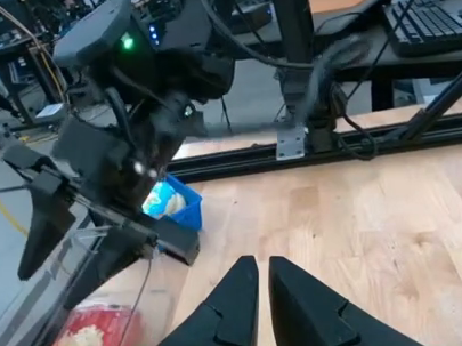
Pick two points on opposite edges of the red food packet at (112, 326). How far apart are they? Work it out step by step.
Actual size ≈ 8.8 cm
Endpoints: (63, 328), (141, 325)
Size in pixels = √((141 - 63)² + (328 - 325)²) = 78 px
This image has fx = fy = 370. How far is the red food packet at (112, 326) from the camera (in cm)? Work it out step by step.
Distance from the camera = focal length · actual size / size in pixels = 370 · 8.8 / 78 = 41.7 cm
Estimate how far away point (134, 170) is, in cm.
30.0
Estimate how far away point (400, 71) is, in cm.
78.3
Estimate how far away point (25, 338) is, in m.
0.456
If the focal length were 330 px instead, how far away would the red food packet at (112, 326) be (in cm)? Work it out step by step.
Distance from the camera = focal length · actual size / size in pixels = 330 · 8.8 / 78 = 37.2 cm
